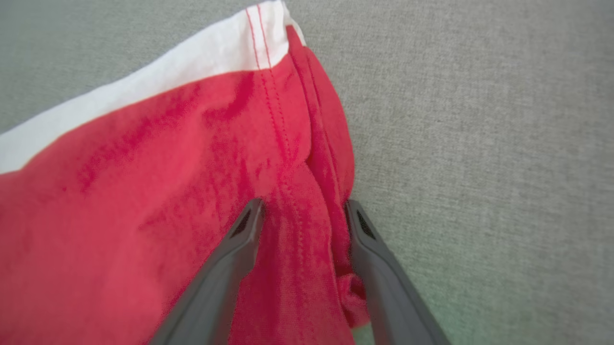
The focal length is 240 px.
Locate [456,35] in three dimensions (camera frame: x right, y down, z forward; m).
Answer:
(0.085, -0.076, 0.127)

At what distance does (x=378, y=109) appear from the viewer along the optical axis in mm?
123

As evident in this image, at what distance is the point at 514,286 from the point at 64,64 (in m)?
0.306

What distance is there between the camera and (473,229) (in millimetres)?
104

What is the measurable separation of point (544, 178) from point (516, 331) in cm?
6.8

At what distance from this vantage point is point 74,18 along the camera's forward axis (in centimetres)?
18.1

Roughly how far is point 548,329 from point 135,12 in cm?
30.5

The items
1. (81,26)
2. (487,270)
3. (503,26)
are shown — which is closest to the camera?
(487,270)

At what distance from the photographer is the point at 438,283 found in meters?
0.101

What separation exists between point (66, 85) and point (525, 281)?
0.960 feet

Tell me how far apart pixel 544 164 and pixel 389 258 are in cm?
9.5

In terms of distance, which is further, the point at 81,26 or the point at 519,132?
the point at 81,26

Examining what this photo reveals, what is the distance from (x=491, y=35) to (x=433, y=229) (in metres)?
0.112

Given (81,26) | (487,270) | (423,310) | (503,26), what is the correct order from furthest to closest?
(81,26) → (503,26) → (487,270) → (423,310)

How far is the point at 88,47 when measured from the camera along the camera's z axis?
0.549 ft

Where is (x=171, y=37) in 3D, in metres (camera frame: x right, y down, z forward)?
(-0.090, -0.092, 0.156)

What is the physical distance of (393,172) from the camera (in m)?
0.114

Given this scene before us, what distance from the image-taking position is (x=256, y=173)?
11.1cm

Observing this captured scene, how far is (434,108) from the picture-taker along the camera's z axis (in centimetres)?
11.9

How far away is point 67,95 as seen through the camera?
15.7 centimetres

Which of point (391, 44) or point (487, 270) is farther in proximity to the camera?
point (391, 44)

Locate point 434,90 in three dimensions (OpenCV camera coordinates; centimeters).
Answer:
(6.8, -4.3, 12.1)

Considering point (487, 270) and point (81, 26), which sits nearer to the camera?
point (487, 270)
